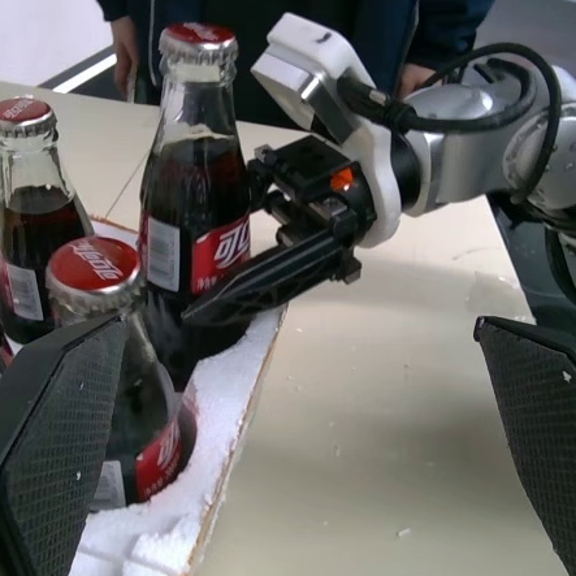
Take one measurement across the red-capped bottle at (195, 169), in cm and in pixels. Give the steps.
Physical size ≈ 14.5 cm
Edges: (195, 24), (195, 364)
Apparent size = 364 - 24 = 340 px
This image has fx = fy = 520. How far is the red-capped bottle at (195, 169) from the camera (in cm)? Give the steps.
Depth = focal length * physical size / apparent size = 520 * 14.5 / 340 = 22.2 cm
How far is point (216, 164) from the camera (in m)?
0.206
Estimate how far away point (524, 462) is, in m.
0.086
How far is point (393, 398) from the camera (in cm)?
35.5
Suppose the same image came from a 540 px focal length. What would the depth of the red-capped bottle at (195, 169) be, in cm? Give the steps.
Depth = focal length * physical size / apparent size = 540 * 14.5 / 340 = 23.0 cm
